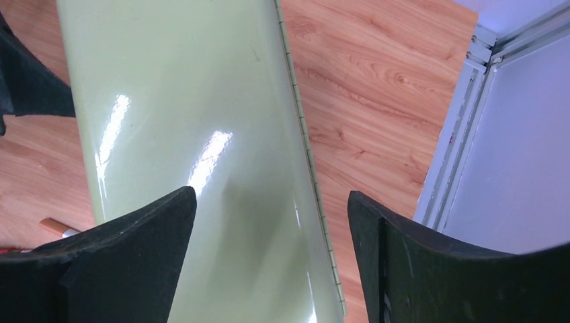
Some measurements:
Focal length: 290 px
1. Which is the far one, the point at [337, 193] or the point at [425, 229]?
The point at [337, 193].
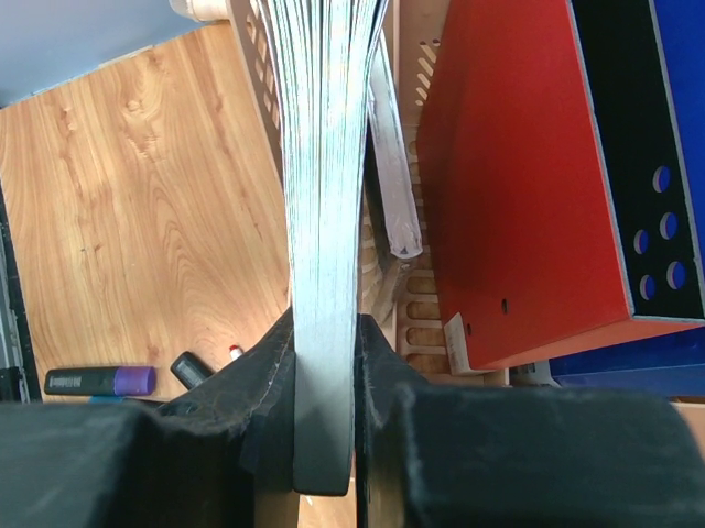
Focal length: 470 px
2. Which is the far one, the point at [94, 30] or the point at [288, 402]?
The point at [94, 30].
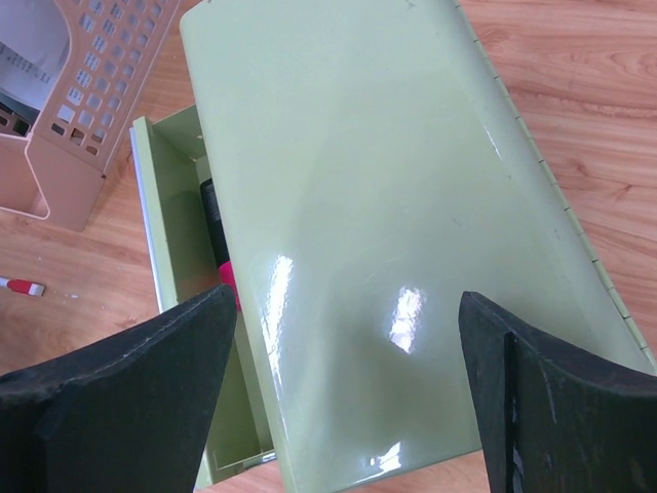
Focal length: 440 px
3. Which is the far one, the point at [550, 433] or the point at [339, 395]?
The point at [339, 395].
